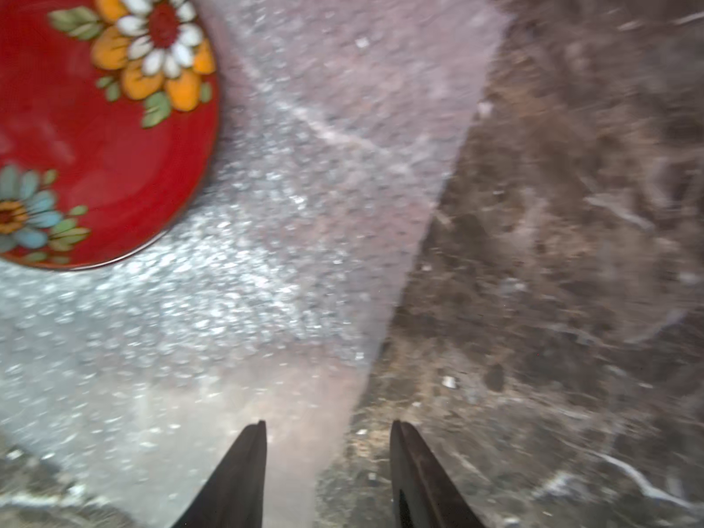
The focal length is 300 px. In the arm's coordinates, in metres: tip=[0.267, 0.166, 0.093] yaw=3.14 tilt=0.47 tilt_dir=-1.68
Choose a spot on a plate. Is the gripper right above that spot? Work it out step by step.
Plate: at (43, 127)
Spot straight below the gripper: (318, 363)
Gap right in the image ≈ -0.146 m
Gap up in the image ≈ 0.122 m
Image right, in the arm's axes = (cos(yaw), sin(yaw)) = (cos(3.14), sin(3.14)) = (-1.000, 0.002)
Image up, in the arm's axes = (-sin(yaw), cos(yaw)) = (-0.002, -1.000)
Move = gap right × image right + gap up × image up = -0.146 × (-1.000, 0.002) + 0.122 × (-0.002, -1.000) = (0.146, -0.122) m
Goal = tip + move = (0.267, 0.166) + (0.146, -0.122) = (0.413, 0.044) m
Length of the move = √(0.146² + (-0.122)²) = 0.190 m
Lined up (within 0.02 m)? 0.190 ≥ 0.02, so no
